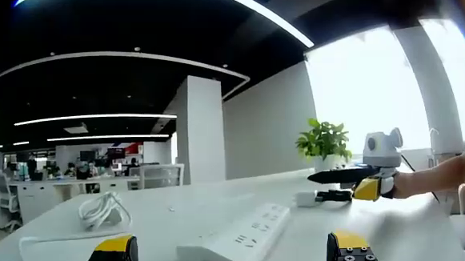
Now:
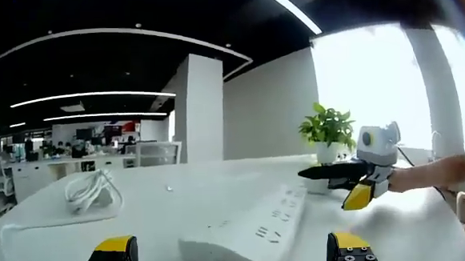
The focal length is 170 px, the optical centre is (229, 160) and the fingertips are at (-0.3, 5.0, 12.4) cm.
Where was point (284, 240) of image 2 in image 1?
[259, 245]
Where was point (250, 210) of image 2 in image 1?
[235, 223]
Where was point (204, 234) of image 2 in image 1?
[196, 241]
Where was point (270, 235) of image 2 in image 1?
[247, 241]
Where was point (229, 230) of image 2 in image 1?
[215, 238]
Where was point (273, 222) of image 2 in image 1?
[252, 232]
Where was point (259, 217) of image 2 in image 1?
[241, 228]
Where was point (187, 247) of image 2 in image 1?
[183, 252]
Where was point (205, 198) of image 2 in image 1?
[202, 216]
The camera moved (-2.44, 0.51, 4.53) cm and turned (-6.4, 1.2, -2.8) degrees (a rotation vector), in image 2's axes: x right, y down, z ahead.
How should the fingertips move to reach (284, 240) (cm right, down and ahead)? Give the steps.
In image 1: (259, 245)
Lens distortion: too large to triangulate
Depth by eye ≈ 13.4 cm
Right of the camera ≈ 5.0 cm
Down from the camera ≈ 7.2 cm
Offset = (right, down, depth) - fingertips = (5.0, 7.2, 13.4) - (-0.3, 5.0, 12.4) = (5.3, 2.2, 1.0) cm
Between the fingers? no
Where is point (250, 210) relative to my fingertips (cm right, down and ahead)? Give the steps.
In image 1: (235, 223)
Lens distortion: small
Corrected for the turn = (235, 223) rotated by (6.4, -1.2, 2.8) degrees = (229, 202)
Disparity in x = 229 - 250 = -21 px
Pixels from centre = 229 - 229 = 0 px
Depth = (focal length * move right - pixels from centre * move ahead) / disparity = (170 * (-2.44) - 0 * 4.53) / (-21) = (-414.8 - 0) / (-21) = -414.8 / (-21) = 19.8 cm
Right of the camera ≈ 2.5 cm
Down from the camera ≈ 6.2 cm
Offset = (right, down, depth) - fingertips = (2.5, 6.2, 19.8) - (-0.3, 5.0, 12.4) = (2.8, 1.2, 7.4) cm
Between the fingers? no
